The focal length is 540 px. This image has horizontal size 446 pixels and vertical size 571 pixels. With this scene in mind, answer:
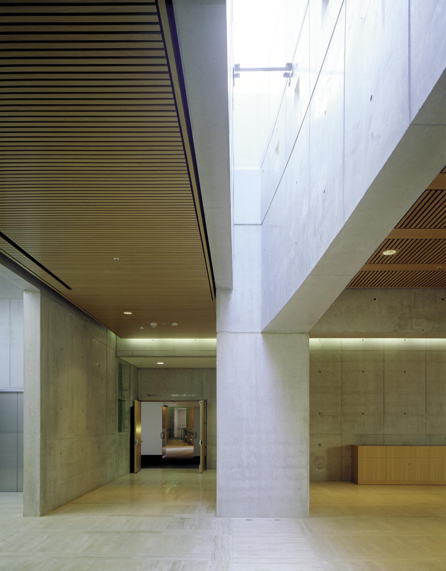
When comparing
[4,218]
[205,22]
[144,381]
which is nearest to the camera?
[205,22]

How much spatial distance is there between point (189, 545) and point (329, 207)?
5.33 meters

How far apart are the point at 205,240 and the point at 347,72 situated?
3.49 metres

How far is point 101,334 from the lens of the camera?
50.4ft

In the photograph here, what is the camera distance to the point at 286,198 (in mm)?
7688

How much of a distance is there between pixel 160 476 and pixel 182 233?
38.6 ft

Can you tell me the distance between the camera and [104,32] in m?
3.33

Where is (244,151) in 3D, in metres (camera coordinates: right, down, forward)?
(0.44, -2.66, 10.81)

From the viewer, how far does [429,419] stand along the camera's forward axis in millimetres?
15039

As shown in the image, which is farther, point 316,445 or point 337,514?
point 316,445

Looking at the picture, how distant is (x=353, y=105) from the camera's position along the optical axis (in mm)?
4195

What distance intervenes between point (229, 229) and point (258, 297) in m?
3.64

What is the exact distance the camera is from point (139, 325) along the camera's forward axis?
14883 mm

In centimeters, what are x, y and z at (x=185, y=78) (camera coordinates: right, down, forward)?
(-25, -139, 363)

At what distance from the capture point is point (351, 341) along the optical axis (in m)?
15.6

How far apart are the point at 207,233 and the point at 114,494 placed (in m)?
8.33

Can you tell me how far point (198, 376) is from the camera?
67.9ft

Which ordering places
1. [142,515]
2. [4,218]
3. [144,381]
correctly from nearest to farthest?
1. [4,218]
2. [142,515]
3. [144,381]

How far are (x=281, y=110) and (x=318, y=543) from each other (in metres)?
6.51

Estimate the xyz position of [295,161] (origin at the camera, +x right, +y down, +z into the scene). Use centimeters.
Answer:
(93, -160, 701)

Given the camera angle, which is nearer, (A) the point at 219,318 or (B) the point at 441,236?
(B) the point at 441,236

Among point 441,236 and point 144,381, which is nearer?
point 441,236

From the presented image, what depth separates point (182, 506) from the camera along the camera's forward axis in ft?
35.1
